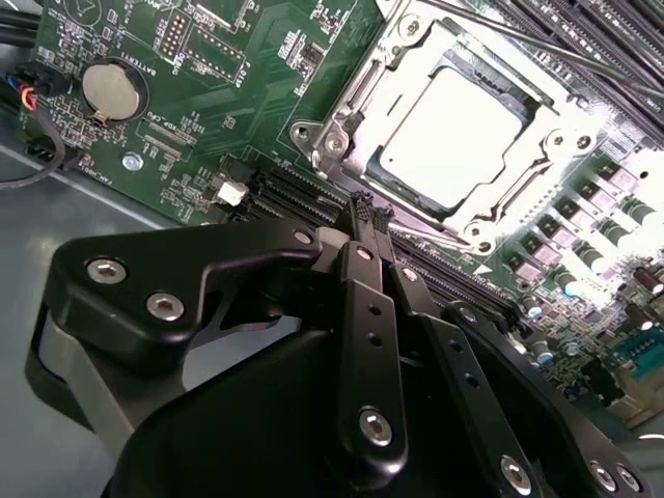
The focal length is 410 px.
Question: what depth is the cpu at (446, 134) at
Answer: 15.0 centimetres

Question: I need to know which is nearer the camera, pixel (364, 346) or pixel (501, 182).
Answer: pixel (364, 346)

Question: How far is the cpu at (446, 134) away from pixel (501, 182)?
Answer: 3.1 centimetres

Question: Checking: how far is pixel (577, 79) from pixel (473, 112)?
Answer: 4.0 centimetres

Question: Estimate the distance that separates pixel (395, 399) and pixel (286, 259).
Answer: 4.7 centimetres

